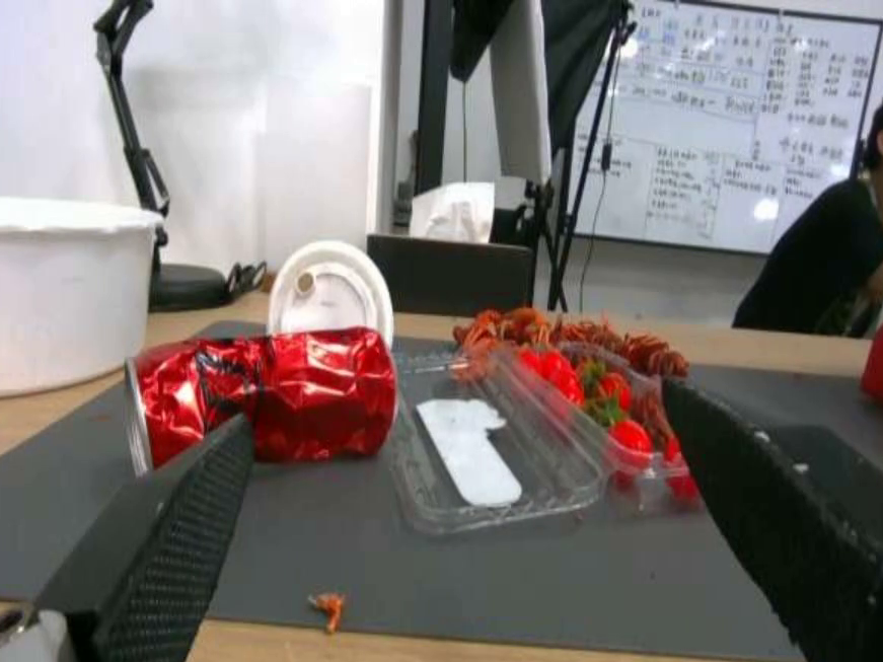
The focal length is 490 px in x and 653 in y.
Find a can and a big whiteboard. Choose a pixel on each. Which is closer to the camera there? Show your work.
Can: at (313, 391), depth: about 25.0 cm
Big whiteboard: at (739, 113), depth: about 237.2 cm
Compare the depths: 25.0 < 237.2
Answer: can
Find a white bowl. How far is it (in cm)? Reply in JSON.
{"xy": [37, 282], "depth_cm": 31.5}
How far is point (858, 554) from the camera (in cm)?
6.5
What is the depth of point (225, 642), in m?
0.163
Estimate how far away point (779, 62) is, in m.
2.329
